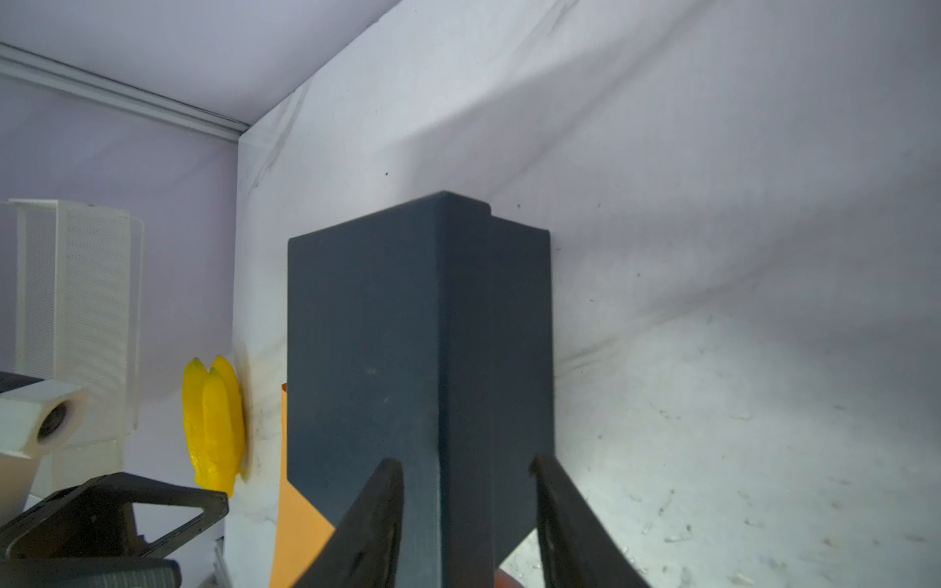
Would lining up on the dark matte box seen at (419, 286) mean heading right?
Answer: no
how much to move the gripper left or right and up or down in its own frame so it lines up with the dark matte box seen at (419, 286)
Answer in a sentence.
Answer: Aligning the claw with the dark matte box seen at (419, 286) in the end effector's frame takes 13 mm to the left and 38 mm up.
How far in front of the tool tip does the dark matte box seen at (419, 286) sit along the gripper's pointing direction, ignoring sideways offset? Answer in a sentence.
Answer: The remaining forward travel before the fingers are even with the dark matte box seen at (419, 286) is 36 mm.
